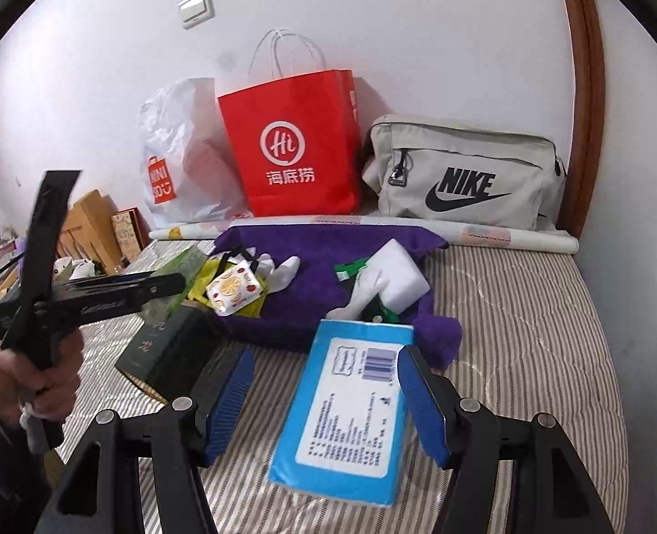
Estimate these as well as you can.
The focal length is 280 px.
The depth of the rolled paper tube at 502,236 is 37.5 centimeters.
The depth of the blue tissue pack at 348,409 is 18.7 centimeters.
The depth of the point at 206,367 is 29.9 centimeters.
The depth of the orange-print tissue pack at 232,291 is 33.1 centimeters.
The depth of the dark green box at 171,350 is 25.4 centimeters.
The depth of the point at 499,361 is 25.1 centimeters.
